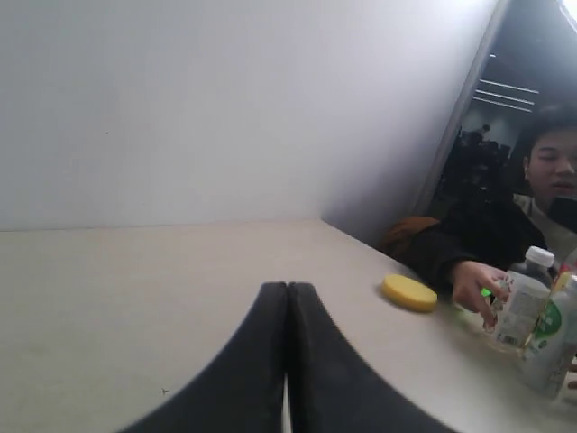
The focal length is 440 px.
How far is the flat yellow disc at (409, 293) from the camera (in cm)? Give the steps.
Real span ~ 10.0 cm
Edge pixels: (383, 282), (435, 305)
Apparent span = sqrt((435 - 383)**2 + (305 - 282)**2) = 57 px
Distance from the camera = focal length * real span / apparent span = 440 * 10.0 / 57 = 77.2 cm
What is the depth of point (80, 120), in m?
0.664
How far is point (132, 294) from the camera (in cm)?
58.7
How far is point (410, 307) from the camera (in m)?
0.805
